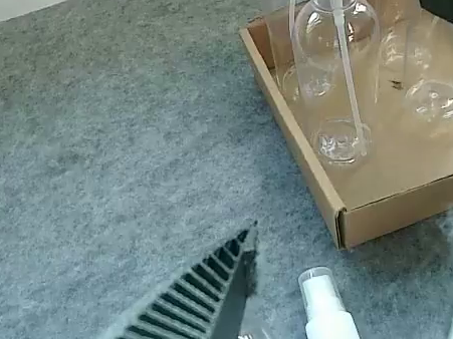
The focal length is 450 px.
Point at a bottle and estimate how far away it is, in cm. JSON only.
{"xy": [335, 37], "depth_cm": 19.9}
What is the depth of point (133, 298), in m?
0.235
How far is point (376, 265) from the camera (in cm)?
22.5
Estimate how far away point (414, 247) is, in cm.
22.7
